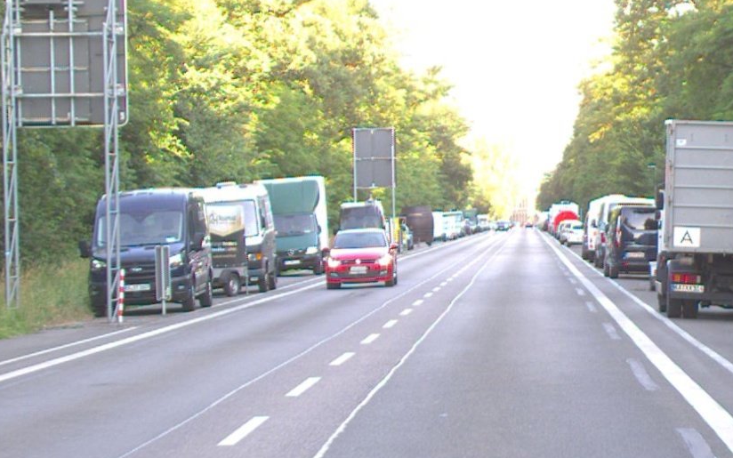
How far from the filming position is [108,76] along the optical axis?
180 feet

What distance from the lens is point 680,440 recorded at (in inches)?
835

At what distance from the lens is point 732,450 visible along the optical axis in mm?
20720

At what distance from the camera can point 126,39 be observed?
181ft

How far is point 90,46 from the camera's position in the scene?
54.9 m

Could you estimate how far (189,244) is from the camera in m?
57.1
